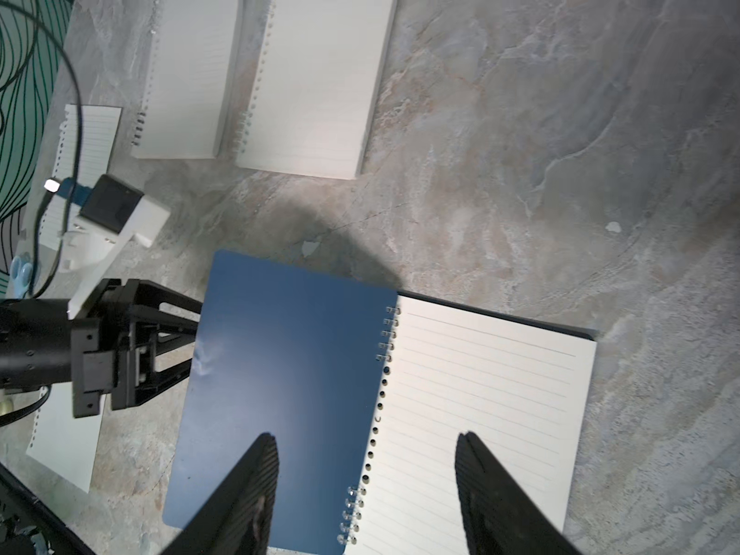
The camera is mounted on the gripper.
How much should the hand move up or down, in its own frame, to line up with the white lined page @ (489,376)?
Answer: Down 8.7 centimetres.
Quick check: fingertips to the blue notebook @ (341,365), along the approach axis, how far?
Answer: 13.5 centimetres.
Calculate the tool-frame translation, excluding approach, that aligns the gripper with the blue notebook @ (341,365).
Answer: Left 1.5 centimetres, down 8.8 centimetres.
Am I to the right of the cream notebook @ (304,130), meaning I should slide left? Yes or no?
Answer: Yes.
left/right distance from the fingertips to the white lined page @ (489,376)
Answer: Right 10.0 centimetres.
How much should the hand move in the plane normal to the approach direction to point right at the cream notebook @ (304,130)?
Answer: Left 5.8 centimetres, up 6.9 centimetres.
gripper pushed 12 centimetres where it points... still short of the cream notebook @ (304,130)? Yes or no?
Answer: Yes.
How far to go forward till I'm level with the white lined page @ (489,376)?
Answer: 12.2 centimetres.
